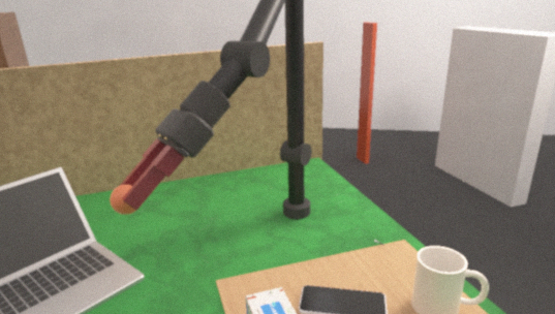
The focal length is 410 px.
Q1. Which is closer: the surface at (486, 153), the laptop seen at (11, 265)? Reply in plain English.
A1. In the comparison between the surface at (486, 153) and the laptop seen at (11, 265), the closer to the camera is the laptop seen at (11, 265).

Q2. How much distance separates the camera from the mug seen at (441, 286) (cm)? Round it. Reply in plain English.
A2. In camera coordinates, the mug seen at (441, 286) has a depth of 66 centimeters.

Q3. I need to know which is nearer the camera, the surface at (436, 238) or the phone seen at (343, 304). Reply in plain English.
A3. Between the surface at (436, 238) and the phone seen at (343, 304), the lens is nearest to the phone seen at (343, 304).

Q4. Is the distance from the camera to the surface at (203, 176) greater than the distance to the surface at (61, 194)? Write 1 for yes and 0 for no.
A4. 1

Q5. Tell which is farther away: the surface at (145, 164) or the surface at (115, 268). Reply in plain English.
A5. For the surface at (145, 164) versus the surface at (115, 268), the deeper object is the surface at (115, 268).

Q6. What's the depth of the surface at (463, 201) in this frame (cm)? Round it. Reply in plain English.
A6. The camera sees the surface at (463, 201) at a depth of 263 centimeters.

